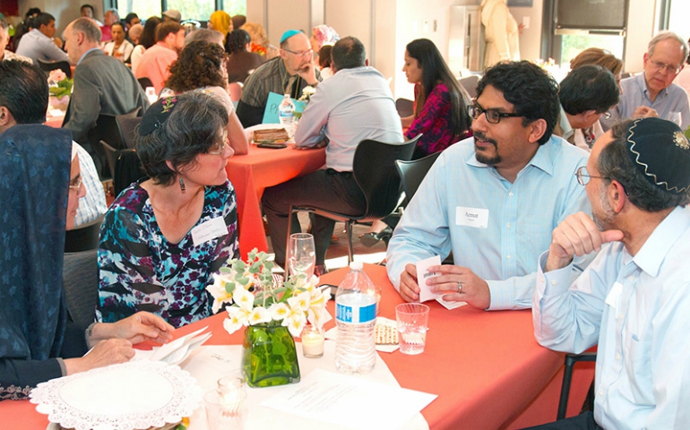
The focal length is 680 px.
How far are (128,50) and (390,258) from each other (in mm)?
9191

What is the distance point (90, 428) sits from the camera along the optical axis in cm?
120

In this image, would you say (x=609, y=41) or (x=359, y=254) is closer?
(x=359, y=254)

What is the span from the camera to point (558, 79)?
8047 mm

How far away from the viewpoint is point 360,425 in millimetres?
1304

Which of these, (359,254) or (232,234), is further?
(359,254)

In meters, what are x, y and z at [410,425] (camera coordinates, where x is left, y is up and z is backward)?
(-0.13, -0.41, -1.32)

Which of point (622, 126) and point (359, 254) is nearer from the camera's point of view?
point (622, 126)

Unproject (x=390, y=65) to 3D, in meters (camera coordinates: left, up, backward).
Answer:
(-0.63, 2.07, -9.47)

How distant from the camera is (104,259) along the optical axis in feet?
6.84

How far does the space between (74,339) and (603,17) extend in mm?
9275

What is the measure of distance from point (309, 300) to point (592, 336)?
34.3 inches

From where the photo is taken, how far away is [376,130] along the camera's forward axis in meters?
4.38

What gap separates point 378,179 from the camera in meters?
3.99

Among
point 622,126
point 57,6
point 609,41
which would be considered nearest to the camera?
point 622,126

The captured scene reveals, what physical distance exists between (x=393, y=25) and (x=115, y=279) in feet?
25.7

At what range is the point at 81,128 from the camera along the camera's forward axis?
5207 mm

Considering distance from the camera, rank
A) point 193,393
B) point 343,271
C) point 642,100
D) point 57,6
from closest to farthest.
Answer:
1. point 193,393
2. point 343,271
3. point 642,100
4. point 57,6

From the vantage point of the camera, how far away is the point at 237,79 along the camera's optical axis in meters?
7.38

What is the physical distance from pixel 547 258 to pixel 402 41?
803cm

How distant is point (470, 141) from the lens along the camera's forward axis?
95.3 inches

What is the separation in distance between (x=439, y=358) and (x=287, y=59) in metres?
4.22

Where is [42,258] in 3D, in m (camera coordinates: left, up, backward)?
(0.69, -0.10, -1.56)
